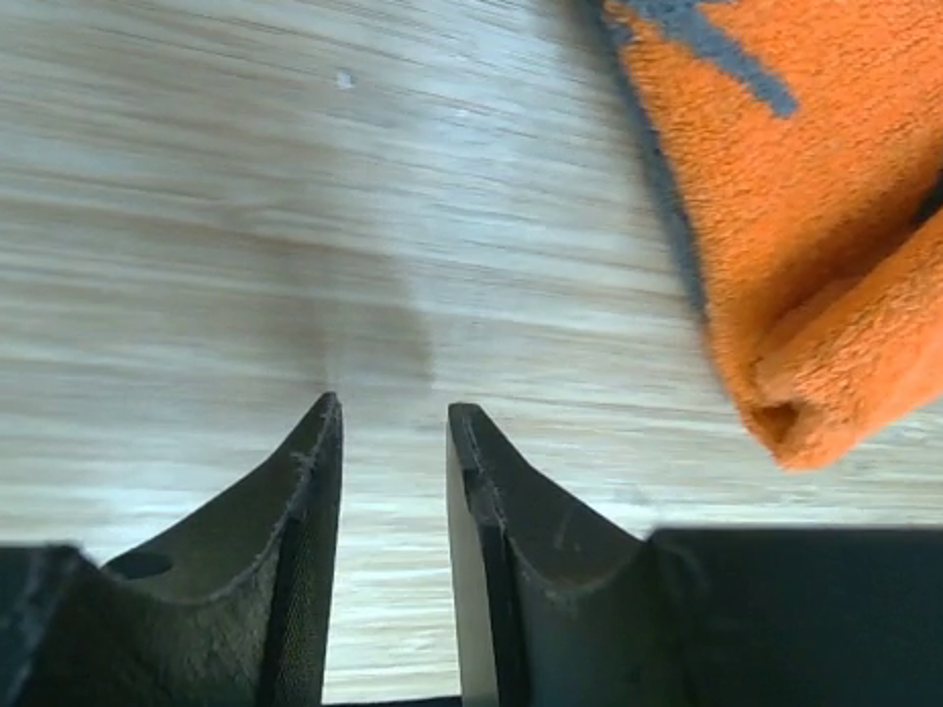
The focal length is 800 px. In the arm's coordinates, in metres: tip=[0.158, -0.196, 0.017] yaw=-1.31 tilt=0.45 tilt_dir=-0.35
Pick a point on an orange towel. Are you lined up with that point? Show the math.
Orange towel: pixel (834, 5)
Spot straight below the gripper: (385, 392)
Offset right in the picture ≈ 0.066 m
Offset up in the picture ≈ 0.072 m
Picture right, in the arm's axes = (cos(yaw), sin(yaw)) = (cos(-1.31), sin(-1.31)) = (0.258, -0.966)
Picture up, in the arm's axes = (-sin(yaw), cos(yaw)) = (0.966, 0.258)
Move = offset right × picture right + offset up × picture up = 0.066 × (0.258, -0.966) + 0.072 × (0.966, 0.258) = (0.087, -0.045) m
Goal = tip + move = (0.158, -0.196) + (0.087, -0.045) = (0.245, -0.241) m
Length of the move = √(0.087² + (-0.045)²) = 0.098 m
Lined up (within 0.02 m)? 0.098 ≥ 0.02, so no
